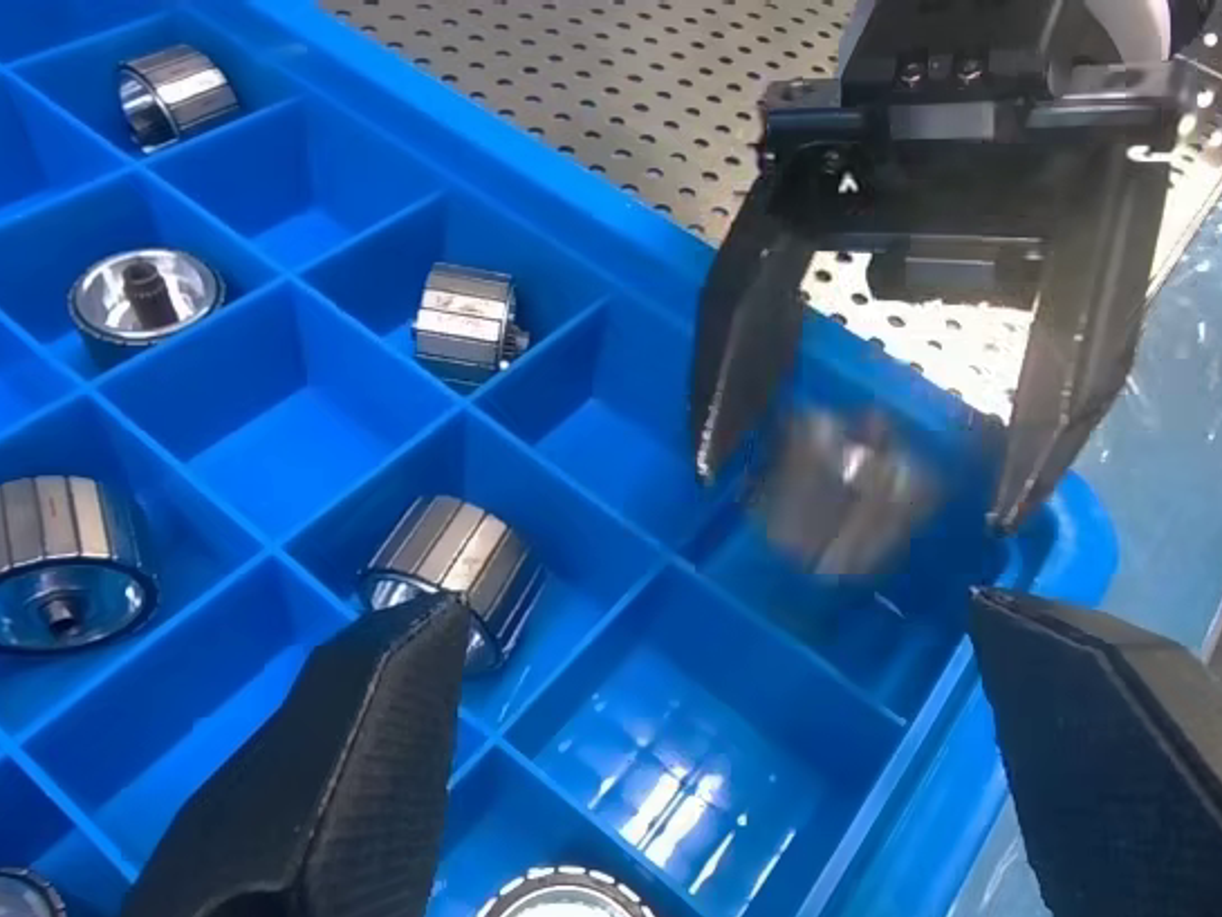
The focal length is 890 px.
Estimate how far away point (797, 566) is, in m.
0.169
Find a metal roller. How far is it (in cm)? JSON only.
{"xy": [52, 577], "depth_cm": 16.8}
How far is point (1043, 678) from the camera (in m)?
0.086
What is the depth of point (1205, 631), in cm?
23.5
